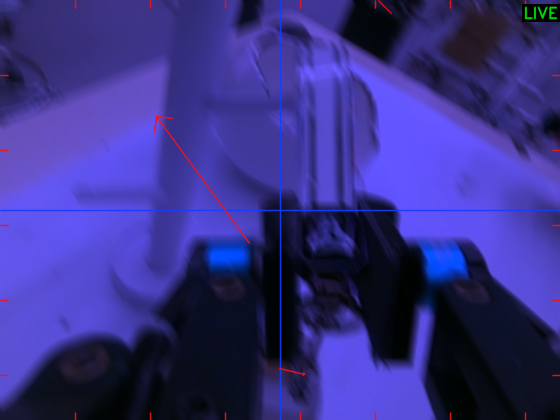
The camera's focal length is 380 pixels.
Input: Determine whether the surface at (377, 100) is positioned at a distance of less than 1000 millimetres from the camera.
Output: Yes.
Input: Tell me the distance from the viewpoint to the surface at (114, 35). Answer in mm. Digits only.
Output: 1548
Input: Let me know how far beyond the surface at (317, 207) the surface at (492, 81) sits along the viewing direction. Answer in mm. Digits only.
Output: 2605
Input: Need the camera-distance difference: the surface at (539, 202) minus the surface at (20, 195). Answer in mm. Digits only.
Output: 231
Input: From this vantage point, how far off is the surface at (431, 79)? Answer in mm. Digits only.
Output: 2362
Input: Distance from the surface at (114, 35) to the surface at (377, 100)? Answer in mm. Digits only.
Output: 1424
